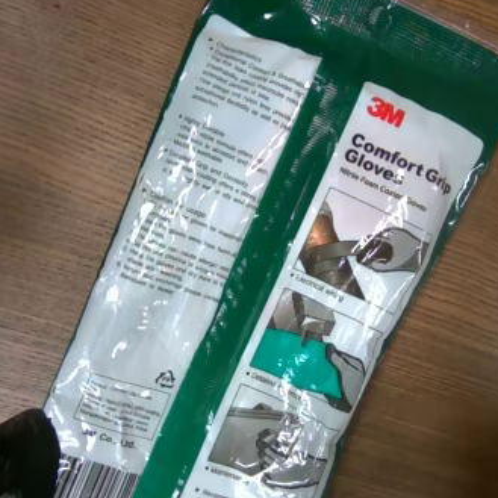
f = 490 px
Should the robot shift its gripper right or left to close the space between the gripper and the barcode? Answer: left
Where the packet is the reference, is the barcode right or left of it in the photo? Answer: left
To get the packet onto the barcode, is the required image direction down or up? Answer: down
